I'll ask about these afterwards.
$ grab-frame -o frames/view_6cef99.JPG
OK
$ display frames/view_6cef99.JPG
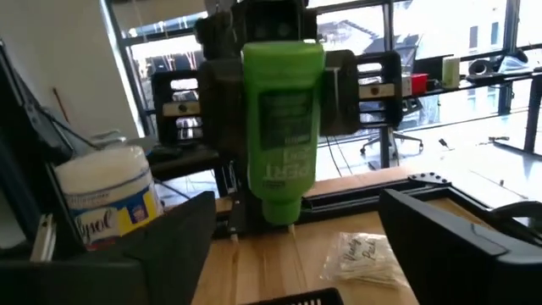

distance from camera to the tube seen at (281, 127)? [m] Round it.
about 0.13 meters
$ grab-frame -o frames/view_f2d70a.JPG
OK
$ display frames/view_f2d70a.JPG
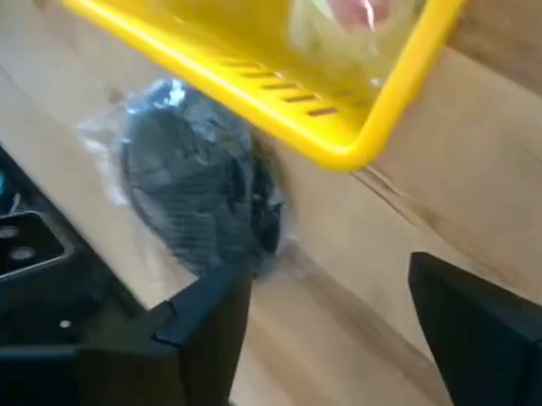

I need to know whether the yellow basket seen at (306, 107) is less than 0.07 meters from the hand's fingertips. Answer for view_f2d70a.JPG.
yes
